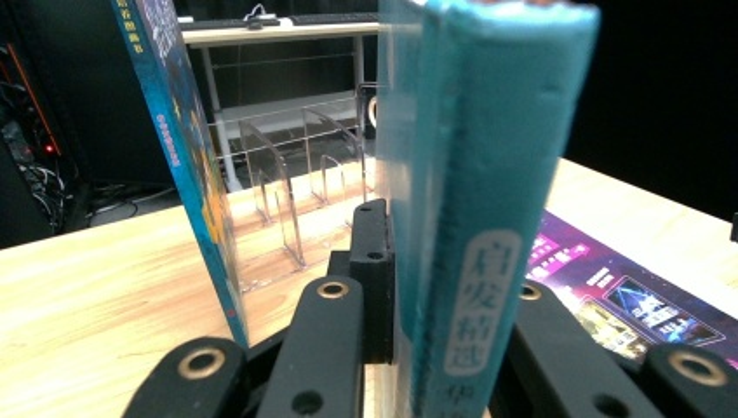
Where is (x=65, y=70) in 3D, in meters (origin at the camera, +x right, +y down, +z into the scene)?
(-1.230, -0.562, 1.511)

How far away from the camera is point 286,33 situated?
4.628 ft

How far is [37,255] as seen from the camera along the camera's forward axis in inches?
16.49

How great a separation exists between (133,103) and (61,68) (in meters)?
0.310

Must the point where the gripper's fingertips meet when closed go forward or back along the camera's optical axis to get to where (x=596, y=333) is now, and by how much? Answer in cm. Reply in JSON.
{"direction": "forward", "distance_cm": 14.8}

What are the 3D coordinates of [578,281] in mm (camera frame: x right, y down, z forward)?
(169, 58, 305)

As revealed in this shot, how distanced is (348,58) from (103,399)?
197.0 cm

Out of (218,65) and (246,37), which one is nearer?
(246,37)

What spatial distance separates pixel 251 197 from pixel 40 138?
1.599 metres

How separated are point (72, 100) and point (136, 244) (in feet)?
5.226

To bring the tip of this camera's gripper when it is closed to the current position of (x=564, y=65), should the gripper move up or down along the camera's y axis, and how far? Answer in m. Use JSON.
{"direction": "up", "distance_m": 0.021}

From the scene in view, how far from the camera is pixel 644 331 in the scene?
26.1 centimetres

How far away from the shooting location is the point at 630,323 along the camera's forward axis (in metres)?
0.267

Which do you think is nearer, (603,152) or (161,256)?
(161,256)

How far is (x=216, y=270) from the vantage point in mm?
252

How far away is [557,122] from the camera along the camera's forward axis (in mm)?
38

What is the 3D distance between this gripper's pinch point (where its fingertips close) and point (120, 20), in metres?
0.166

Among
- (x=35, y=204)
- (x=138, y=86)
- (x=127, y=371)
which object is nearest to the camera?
(x=127, y=371)

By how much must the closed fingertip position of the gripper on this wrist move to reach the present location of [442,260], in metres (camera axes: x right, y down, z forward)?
(-0.001, -0.001, -0.067)

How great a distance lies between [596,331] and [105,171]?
2.041 m

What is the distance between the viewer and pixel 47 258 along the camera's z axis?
0.413m

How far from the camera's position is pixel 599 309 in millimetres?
280

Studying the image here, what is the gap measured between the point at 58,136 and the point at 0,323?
167.1 cm

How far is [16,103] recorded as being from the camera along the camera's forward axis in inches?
57.55

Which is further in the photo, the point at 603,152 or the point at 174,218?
the point at 603,152

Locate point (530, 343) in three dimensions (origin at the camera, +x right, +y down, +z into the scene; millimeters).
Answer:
(26, 22, 61)

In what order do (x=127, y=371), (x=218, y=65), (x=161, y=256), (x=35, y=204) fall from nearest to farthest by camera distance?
(x=127, y=371), (x=161, y=256), (x=35, y=204), (x=218, y=65)
